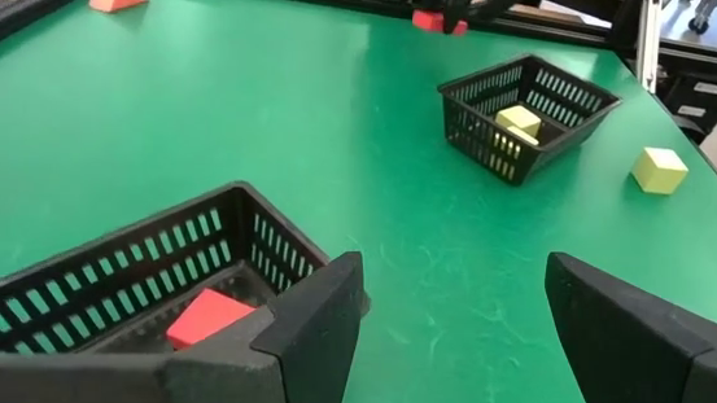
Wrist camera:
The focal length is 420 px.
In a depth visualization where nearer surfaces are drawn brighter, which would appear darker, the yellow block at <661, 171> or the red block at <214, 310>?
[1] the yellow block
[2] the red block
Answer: 1
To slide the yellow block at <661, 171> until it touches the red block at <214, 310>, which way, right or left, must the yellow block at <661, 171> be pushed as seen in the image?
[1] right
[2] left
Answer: 2
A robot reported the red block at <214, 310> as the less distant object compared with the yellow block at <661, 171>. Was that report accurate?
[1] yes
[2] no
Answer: 1
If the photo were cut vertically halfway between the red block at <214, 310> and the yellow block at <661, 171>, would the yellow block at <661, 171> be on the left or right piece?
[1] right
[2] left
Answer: 1
